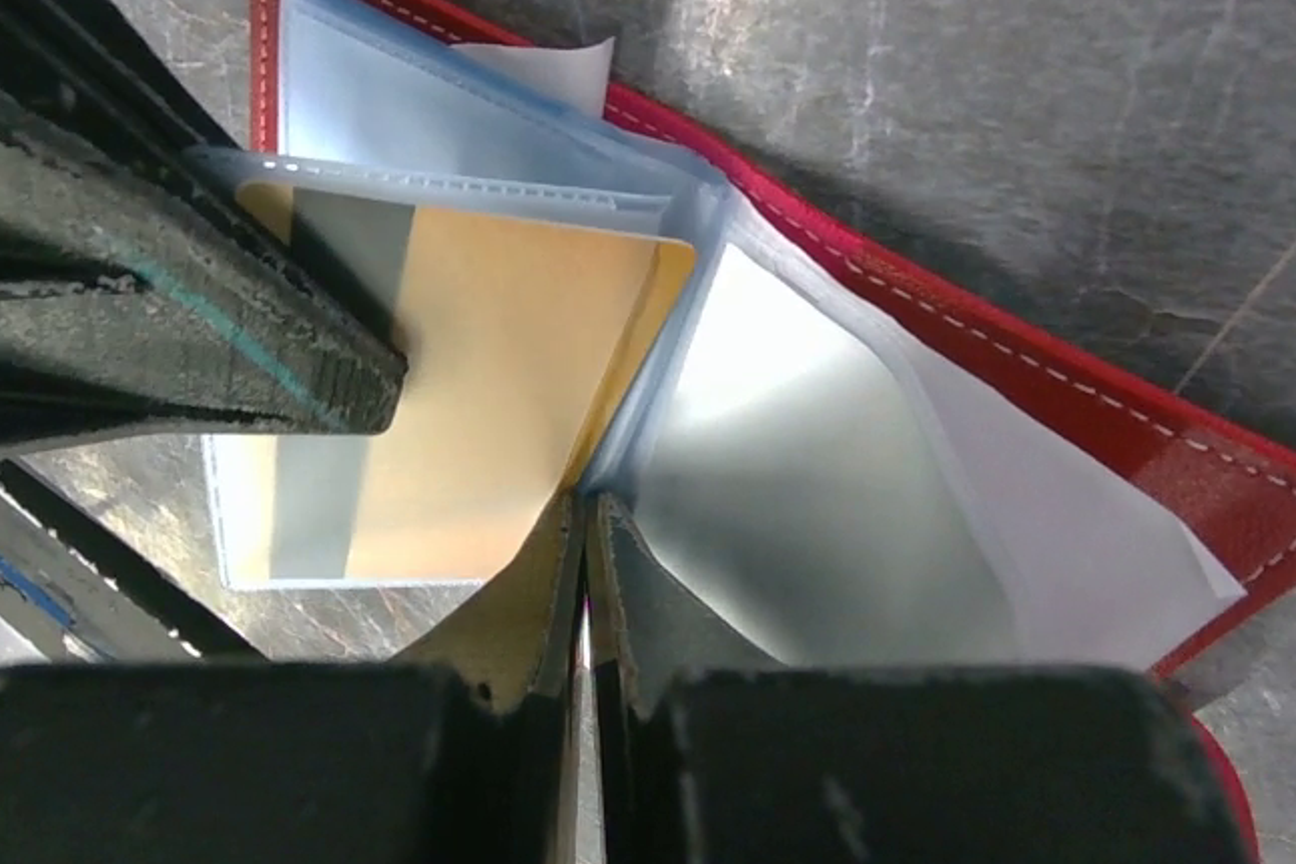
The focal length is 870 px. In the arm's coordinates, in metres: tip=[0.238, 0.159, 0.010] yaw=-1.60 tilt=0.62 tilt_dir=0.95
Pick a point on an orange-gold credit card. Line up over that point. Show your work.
Orange-gold credit card: pixel (510, 385)
Spot straight below the gripper: (600, 493)
Error right in the picture ≈ -0.003 m
Error up in the picture ≈ 0.032 m
Picture right, in the arm's axes = (cos(yaw), sin(yaw)) = (cos(-1.60), sin(-1.60)) = (-0.029, -1.000)
Picture up, in the arm's axes = (-sin(yaw), cos(yaw)) = (1.000, -0.029)
Move = error right · picture right + error up · picture up = -0.003 · (-0.029, -1.000) + 0.032 · (1.000, -0.029) = (0.032, 0.002) m
Target = tip + move = (0.238, 0.159) + (0.032, 0.002) = (0.270, 0.161) m
Distance to move = √(0.032² + 0.002²) = 0.032 m
Lined up before the move (within 0.02 m)? 0.032 ≥ 0.02, so no
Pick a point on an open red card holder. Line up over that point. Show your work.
Open red card holder: pixel (1152, 415)
Spot straight below the gripper: (600, 493)
Error right in the picture ≈ 0.074 m
Error up in the picture ≈ 0.042 m
Picture right, in the arm's axes = (cos(yaw), sin(yaw)) = (cos(-1.60), sin(-1.60)) = (-0.029, -1.000)
Picture up, in the arm's axes = (-sin(yaw), cos(yaw)) = (1.000, -0.029)
Move = error right · picture right + error up · picture up = 0.074 · (-0.029, -1.000) + 0.042 · (1.000, -0.029) = (0.040, -0.075) m
Target = tip + move = (0.238, 0.159) + (0.040, -0.075) = (0.278, 0.084) m
Distance to move = √(0.040² + (-0.075)²) = 0.085 m
Lined up before the move (within 0.02 m)? 0.085 ≥ 0.02, so no
